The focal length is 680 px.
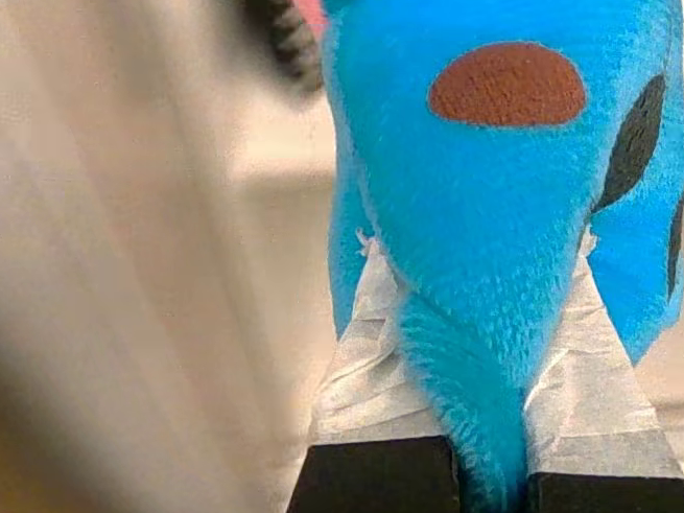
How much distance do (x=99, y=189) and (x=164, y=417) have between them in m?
0.227

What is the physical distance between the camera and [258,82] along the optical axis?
56.5cm

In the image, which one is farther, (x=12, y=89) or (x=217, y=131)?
(x=217, y=131)

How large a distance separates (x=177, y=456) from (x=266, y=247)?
0.199 metres

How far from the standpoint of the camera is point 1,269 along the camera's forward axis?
0.414 m

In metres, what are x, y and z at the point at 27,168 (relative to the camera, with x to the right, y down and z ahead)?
(-0.163, -0.046, 0.366)

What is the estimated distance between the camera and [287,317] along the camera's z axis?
61.0cm

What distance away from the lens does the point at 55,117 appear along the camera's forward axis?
1.155ft

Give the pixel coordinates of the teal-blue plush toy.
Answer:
(503, 169)

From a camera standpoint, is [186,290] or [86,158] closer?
[86,158]

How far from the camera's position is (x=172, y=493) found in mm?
664

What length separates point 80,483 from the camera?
0.623m

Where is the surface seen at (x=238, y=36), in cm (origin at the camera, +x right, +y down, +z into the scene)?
(-7.7, -16.8, 52.0)

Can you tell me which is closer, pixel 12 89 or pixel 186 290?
pixel 12 89

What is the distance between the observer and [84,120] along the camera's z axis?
0.363 m

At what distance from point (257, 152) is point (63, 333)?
183 mm

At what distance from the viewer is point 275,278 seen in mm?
597

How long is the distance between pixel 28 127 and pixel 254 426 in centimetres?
34.2
